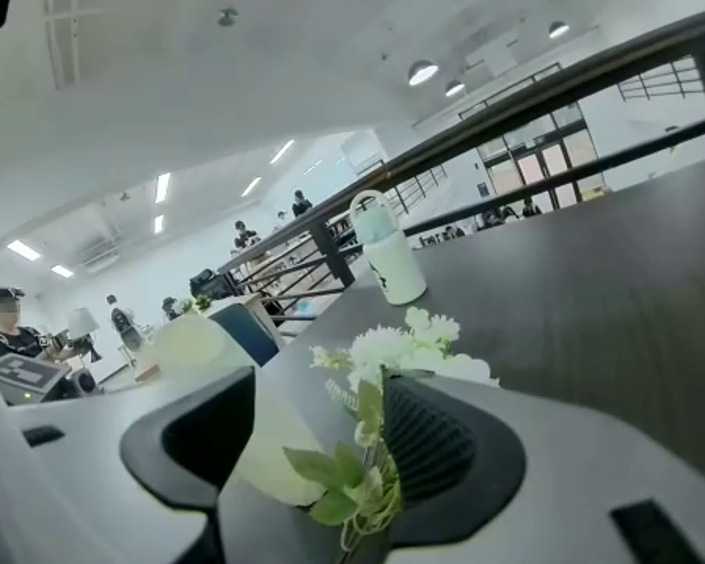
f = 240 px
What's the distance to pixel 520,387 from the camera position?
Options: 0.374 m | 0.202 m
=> 0.202 m
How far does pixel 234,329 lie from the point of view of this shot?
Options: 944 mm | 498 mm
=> 944 mm
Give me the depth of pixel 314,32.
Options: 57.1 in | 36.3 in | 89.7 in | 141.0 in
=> 89.7 in
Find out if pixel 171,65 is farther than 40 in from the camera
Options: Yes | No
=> Yes
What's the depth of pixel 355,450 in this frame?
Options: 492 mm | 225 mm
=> 225 mm
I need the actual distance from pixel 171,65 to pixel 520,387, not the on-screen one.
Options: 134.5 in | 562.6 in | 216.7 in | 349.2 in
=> 134.5 in
